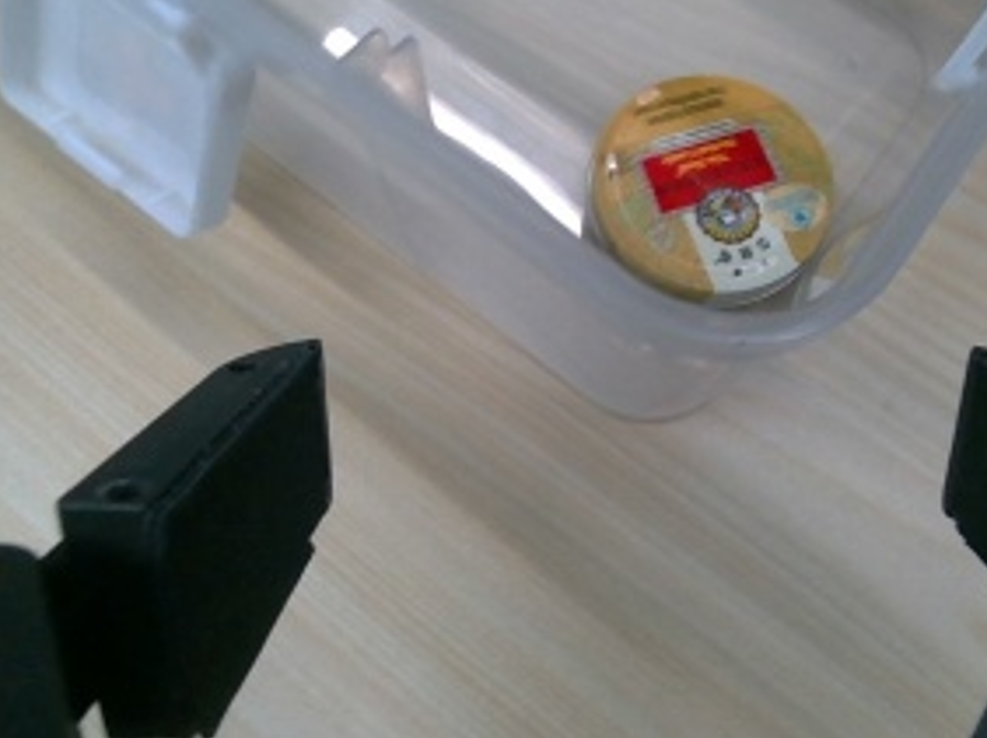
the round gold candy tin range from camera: 20.9 centimeters
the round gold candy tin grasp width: 6.6 centimeters
